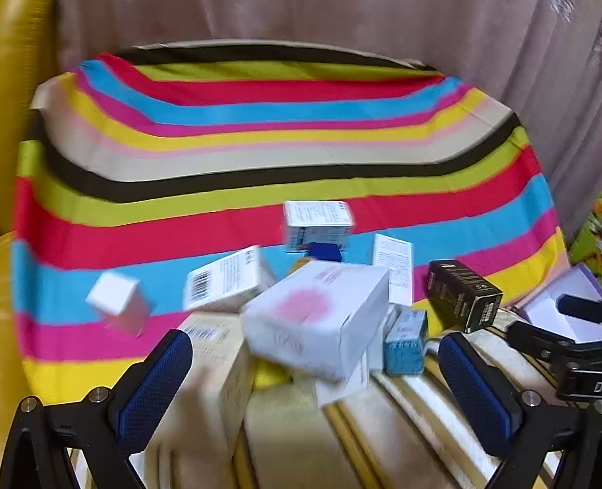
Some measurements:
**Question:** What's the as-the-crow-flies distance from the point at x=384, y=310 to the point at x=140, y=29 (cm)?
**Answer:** 64.2

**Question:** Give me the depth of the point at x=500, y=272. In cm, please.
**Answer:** 33.7

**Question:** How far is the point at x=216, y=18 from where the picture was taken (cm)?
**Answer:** 44.8

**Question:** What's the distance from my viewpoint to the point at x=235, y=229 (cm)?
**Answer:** 32.8

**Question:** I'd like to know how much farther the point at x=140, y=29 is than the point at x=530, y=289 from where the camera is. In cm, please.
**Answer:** 8.5

